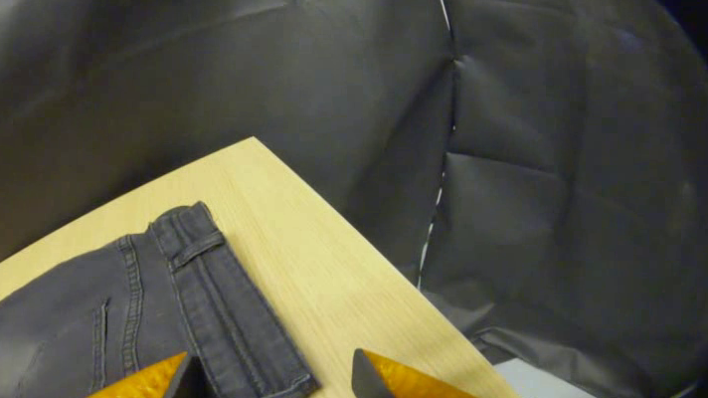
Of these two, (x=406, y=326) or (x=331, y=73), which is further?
(x=331, y=73)

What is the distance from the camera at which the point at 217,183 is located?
0.330 metres

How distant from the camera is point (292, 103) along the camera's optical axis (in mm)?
450

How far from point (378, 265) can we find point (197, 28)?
39.2 cm

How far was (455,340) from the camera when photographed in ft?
0.497

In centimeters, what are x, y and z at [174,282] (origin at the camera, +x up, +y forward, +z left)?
(-6.6, 18.9, 12.4)

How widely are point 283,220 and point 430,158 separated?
1.476 feet

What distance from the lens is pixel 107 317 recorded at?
0.526ft

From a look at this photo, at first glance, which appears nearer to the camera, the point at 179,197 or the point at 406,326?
the point at 406,326

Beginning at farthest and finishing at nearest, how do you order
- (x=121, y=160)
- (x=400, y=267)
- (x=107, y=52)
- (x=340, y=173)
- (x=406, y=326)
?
(x=400, y=267) > (x=340, y=173) > (x=121, y=160) > (x=107, y=52) > (x=406, y=326)

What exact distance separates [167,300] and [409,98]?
1.625 ft

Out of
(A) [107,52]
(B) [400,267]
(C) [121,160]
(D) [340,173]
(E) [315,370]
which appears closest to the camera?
(E) [315,370]

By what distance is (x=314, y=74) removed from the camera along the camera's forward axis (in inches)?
17.40

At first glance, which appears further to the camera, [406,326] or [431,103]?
[431,103]

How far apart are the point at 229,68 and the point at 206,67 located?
0.032m

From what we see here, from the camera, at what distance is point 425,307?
0.566ft

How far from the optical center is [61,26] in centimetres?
20.6

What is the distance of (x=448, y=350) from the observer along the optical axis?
147mm

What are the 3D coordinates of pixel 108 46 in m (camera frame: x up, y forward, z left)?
(0.235, 0.267, 0.282)

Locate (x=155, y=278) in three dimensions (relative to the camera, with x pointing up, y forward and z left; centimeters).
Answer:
(-6.6, 19.6, 14.5)

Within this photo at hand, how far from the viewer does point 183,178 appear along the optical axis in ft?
1.172

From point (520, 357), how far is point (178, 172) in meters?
0.931

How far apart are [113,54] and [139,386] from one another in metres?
0.415
